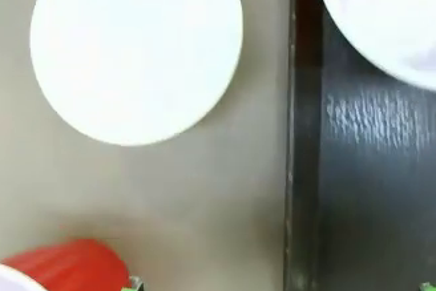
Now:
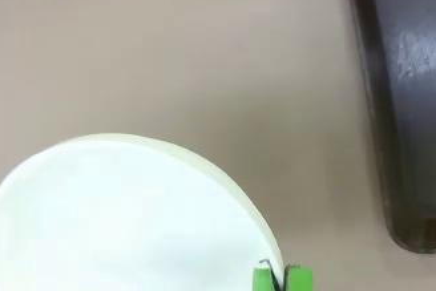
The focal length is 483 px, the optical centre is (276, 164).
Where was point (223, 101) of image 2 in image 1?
[116, 193]
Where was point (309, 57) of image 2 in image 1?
[225, 164]
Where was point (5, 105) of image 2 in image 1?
out of view
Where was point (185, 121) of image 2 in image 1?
[69, 205]
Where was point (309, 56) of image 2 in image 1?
[225, 162]
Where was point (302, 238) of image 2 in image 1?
out of view
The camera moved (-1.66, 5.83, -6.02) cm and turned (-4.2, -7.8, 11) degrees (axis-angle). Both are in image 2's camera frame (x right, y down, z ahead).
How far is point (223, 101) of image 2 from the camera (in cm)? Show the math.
Same point in image 1: (116, 193)
Lens distortion: too large to triangulate
Depth ≈ 35.5 cm
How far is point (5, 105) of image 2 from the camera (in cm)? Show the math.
Same point in image 1: out of view, so can't triangulate
Depth ≈ 38.0 cm
